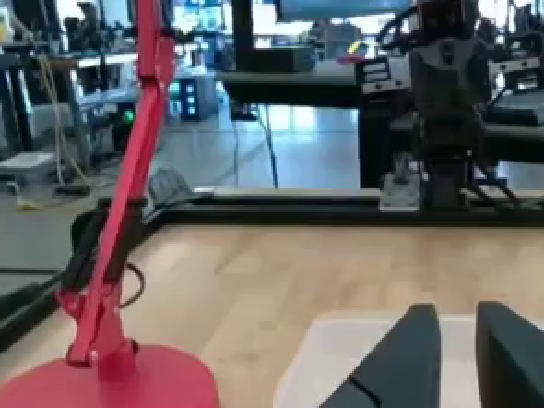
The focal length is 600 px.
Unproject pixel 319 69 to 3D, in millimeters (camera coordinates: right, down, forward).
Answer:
(113, -308, 1380)

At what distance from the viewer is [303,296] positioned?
59.2 cm

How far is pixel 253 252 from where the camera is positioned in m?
0.725

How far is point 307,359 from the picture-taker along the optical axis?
1.566ft

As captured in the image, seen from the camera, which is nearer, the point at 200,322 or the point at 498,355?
the point at 498,355

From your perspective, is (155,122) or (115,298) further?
(155,122)

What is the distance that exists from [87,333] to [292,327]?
19.4 cm

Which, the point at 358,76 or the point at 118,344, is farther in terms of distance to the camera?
the point at 358,76

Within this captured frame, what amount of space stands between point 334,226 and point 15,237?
3.325 meters

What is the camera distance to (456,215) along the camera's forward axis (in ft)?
2.461

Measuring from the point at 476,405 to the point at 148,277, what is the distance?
0.396 m

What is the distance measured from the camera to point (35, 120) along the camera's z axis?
503.8 cm

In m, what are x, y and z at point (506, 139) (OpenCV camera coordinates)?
(0.419, -0.117, 1.020)

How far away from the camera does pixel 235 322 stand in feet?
1.818

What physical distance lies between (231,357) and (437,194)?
0.382 m

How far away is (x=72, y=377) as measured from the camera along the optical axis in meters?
0.437

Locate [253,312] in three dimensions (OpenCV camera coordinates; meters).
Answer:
(-0.015, 0.102, 0.571)

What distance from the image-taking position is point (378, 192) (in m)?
0.876

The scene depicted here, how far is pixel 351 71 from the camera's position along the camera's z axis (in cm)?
133.5

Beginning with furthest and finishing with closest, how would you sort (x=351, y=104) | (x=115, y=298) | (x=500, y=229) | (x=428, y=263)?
(x=351, y=104)
(x=500, y=229)
(x=428, y=263)
(x=115, y=298)

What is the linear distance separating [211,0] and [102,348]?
4.527 meters

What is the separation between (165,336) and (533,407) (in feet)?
1.627

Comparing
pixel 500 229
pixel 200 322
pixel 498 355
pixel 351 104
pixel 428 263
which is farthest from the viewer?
pixel 351 104
